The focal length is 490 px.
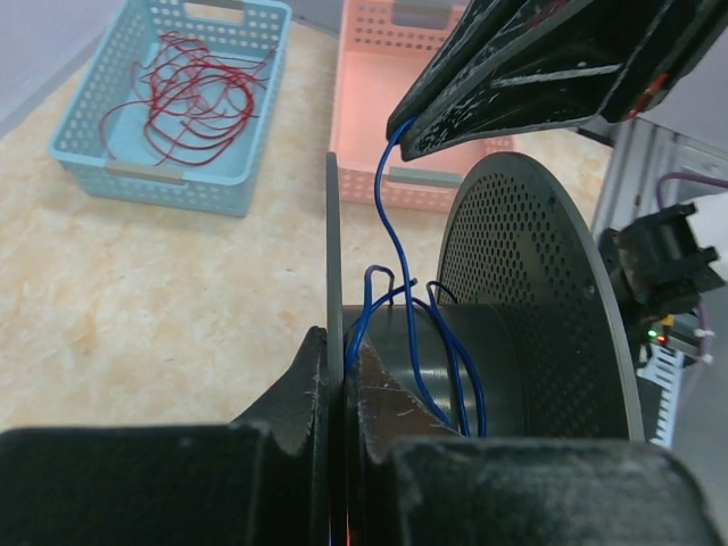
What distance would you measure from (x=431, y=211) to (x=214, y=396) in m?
0.329

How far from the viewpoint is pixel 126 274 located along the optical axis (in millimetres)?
524

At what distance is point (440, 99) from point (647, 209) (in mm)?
596

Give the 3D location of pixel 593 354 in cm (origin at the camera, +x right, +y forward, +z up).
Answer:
(5.5, 12.0, -2.0)

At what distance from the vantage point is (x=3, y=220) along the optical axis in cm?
53.5

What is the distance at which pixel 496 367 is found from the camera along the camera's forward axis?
0.162 m

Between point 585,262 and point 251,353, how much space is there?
42.4cm

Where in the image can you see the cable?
(378,191)

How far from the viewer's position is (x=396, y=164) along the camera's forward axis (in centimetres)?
62.8

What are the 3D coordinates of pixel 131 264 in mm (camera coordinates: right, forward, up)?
(-257, 529, 10)

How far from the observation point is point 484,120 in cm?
18.0

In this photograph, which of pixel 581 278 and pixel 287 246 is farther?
pixel 287 246

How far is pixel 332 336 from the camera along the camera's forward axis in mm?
113

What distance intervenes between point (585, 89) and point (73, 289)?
518 millimetres

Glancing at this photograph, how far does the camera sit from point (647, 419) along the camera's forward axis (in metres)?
0.517

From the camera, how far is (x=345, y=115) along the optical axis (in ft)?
2.166

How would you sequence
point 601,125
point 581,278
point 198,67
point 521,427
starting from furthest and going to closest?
point 601,125 > point 198,67 > point 521,427 > point 581,278

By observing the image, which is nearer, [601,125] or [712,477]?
[712,477]
